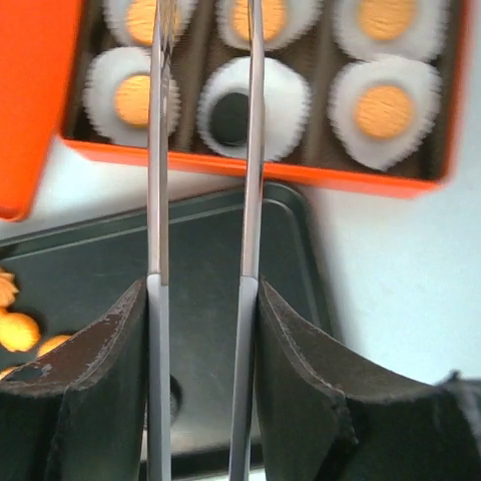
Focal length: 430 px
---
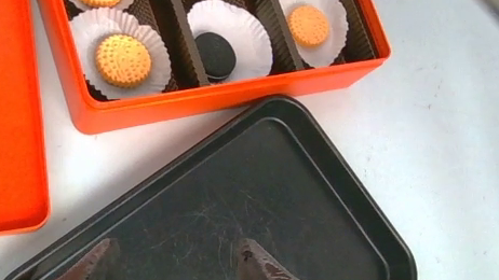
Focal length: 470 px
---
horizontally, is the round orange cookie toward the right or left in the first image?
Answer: right
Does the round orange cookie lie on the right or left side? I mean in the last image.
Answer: left
